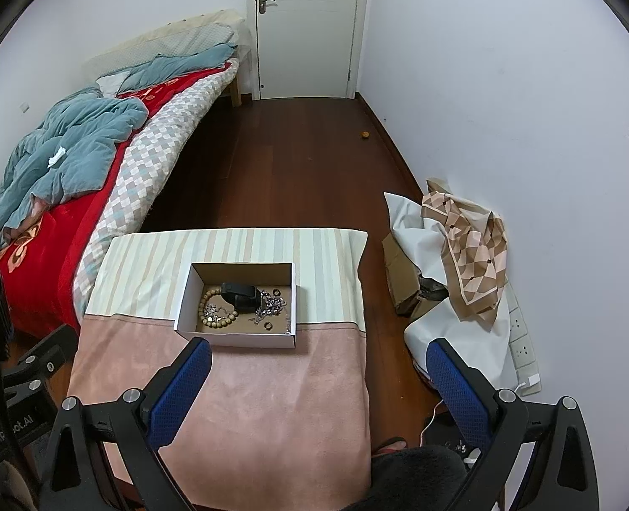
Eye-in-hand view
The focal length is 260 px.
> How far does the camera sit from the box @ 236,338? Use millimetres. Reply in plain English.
The depth of the box @ 236,338 is 342 mm.
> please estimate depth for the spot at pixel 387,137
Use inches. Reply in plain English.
The distance from the camera to the spot at pixel 387,137 is 59.9 in.
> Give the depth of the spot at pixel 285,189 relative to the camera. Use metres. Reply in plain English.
Along the camera's viewing axis, the spot at pixel 285,189 is 1.265 m out.
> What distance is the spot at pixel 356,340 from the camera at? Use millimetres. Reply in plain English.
From the viewpoint of this photo, the spot at pixel 356,340 is 405 mm away.
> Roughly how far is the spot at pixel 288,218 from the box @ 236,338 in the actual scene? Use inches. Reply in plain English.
The 3D distance between the spot at pixel 288,218 and the box @ 236,338 comes to 33.8 in.
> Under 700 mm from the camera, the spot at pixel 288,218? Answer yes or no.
No.
